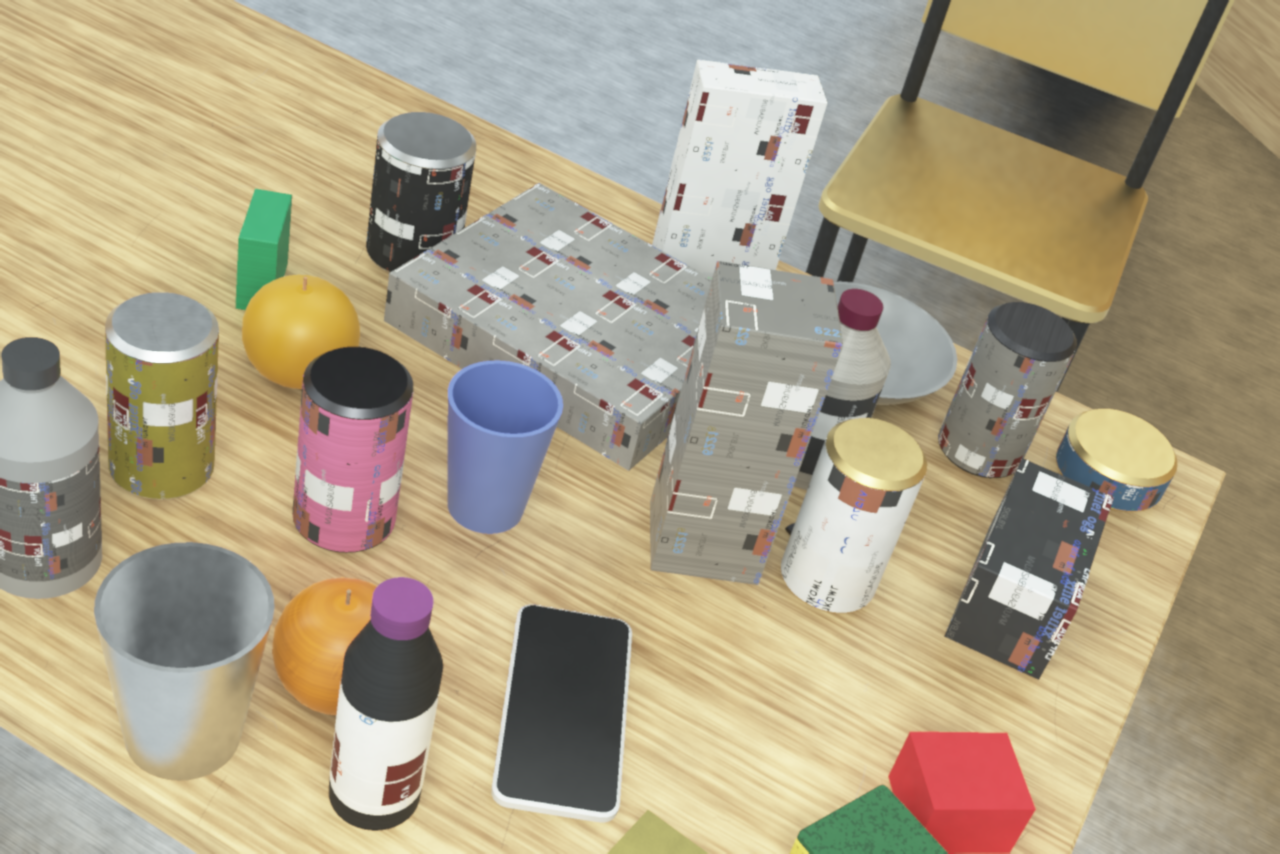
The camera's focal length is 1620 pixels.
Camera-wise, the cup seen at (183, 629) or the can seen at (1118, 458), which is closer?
The cup
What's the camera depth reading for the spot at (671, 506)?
1031 millimeters
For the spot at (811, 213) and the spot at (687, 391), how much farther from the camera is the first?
2146 millimeters
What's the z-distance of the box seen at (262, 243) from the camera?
1149 millimeters
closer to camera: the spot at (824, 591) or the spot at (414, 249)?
The spot at (824, 591)
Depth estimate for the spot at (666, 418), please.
1150 millimeters
